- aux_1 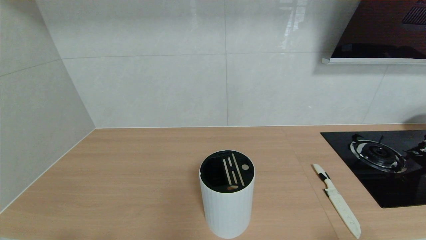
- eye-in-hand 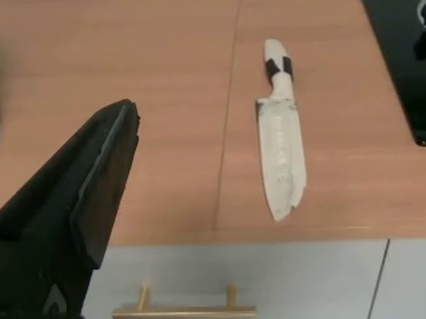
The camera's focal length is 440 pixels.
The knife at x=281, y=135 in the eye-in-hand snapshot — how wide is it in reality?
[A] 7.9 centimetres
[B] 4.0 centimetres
B
